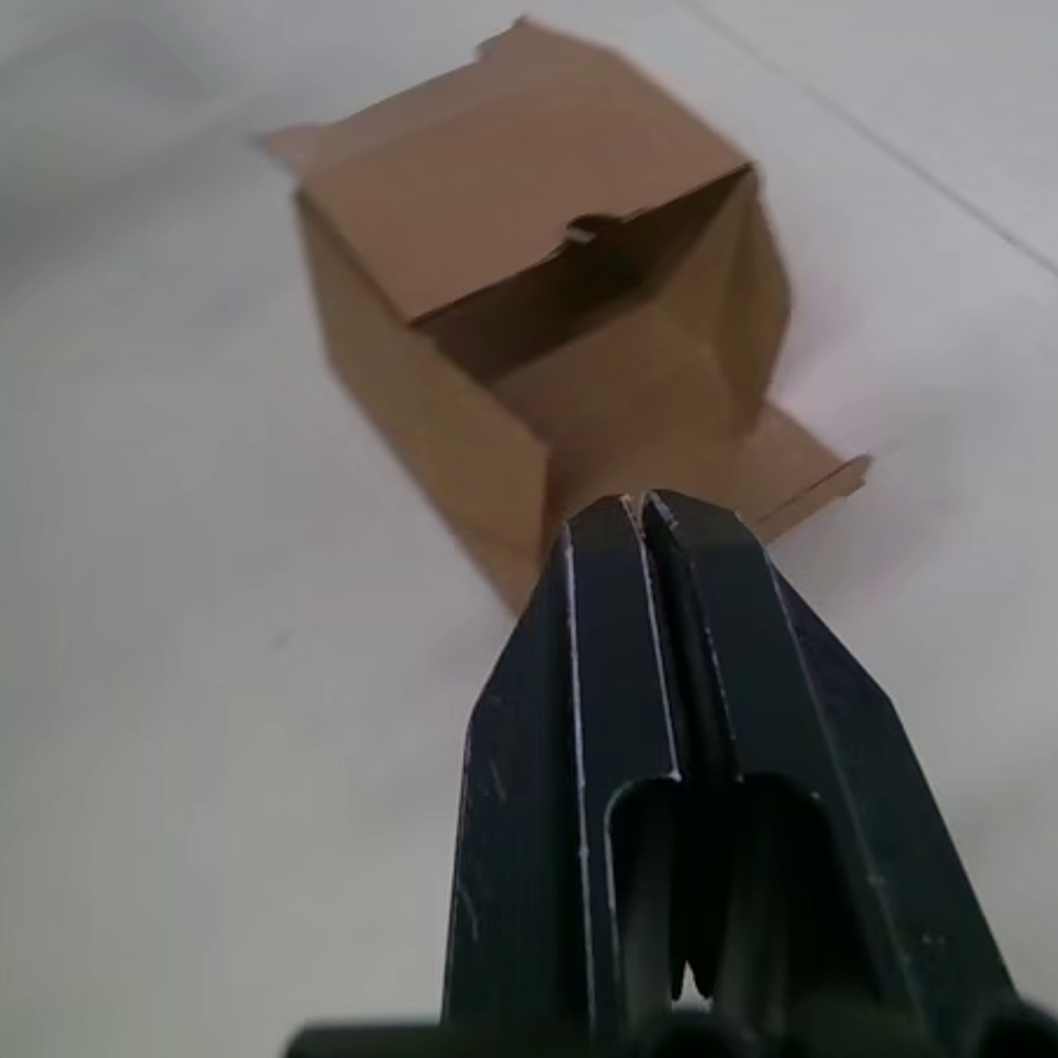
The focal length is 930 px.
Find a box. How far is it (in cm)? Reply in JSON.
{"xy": [502, 256], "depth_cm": 22.7}
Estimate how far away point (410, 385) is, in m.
0.240
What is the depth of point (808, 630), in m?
0.071
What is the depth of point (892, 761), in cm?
6.2
